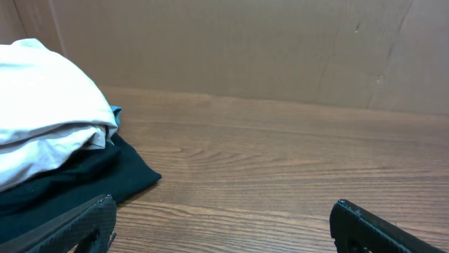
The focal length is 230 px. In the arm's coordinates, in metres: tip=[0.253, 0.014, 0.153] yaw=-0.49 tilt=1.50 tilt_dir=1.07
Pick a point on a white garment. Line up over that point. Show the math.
White garment: pixel (57, 115)
Spot straight below the gripper: below the image
Offset right in the image ≈ -0.174 m
Offset up in the image ≈ 0.148 m
Image right, in the arm's axes = (cos(yaw), sin(yaw)) = (cos(-0.49), sin(-0.49)) = (0.882, -0.471)
Image up, in the arm's axes = (-sin(yaw), cos(yaw)) = (0.471, 0.882)
Move = offset right × image right + offset up × image up = -0.174 × (0.882, -0.471) + 0.148 × (0.471, 0.882) = (-0.084, 0.212) m
Goal = tip + move = (0.253, 0.014) + (-0.084, 0.212) = (0.169, 0.226) m
Distance to move = √((-0.084)² + 0.212²) = 0.228 m
Lined up before moving (within 0.02 m)? 0.228 ≥ 0.02, so no
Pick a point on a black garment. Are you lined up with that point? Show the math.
Black garment: pixel (119, 179)
Spot straight below the gripper: below the image
Offset right in the image ≈ -0.122 m
Offset up in the image ≈ 0.150 m
Image right, in the arm's axes = (cos(yaw), sin(yaw)) = (cos(-0.49), sin(-0.49)) = (0.882, -0.471)
Image up, in the arm's axes = (-sin(yaw), cos(yaw)) = (0.471, 0.882)
Move = offset right × image right + offset up × image up = -0.122 × (0.882, -0.471) + 0.150 × (0.471, 0.882) = (-0.037, 0.190) m
Goal = tip + move = (0.253, 0.014) + (-0.037, 0.190) = (0.216, 0.204) m
Distance to move = √((-0.037)² + 0.190²) = 0.194 m
Lined up (within 0.02 m)? 0.194 ≥ 0.02, so no
